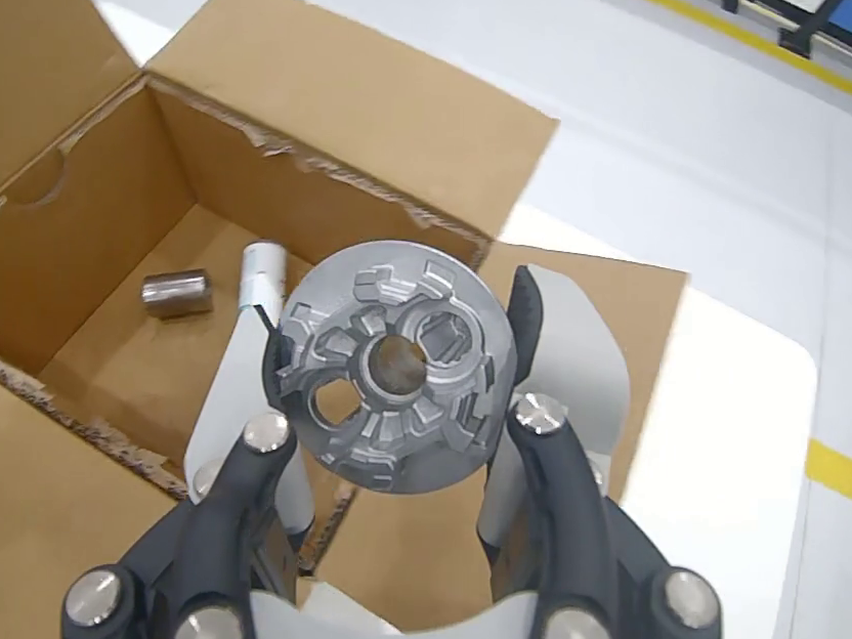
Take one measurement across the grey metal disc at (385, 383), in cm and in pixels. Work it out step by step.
Physical size ≈ 5.4 cm
Opposite edges: (360, 486), (420, 246)
Size in the image = √((420 − 360)² + (486 − 246)²) = 247 px
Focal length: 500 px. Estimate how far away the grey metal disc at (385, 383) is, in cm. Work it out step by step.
Depth = focal length × physical size / size in the image = 500 × 5.4 / 247 = 10.9 cm
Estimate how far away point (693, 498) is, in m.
0.432
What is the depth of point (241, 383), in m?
0.099
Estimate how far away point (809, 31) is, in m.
1.809
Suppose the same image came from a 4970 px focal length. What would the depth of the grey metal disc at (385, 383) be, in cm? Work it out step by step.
Depth = focal length × physical size / size in the image = 4970 × 5.4 / 247 = 108.7 cm
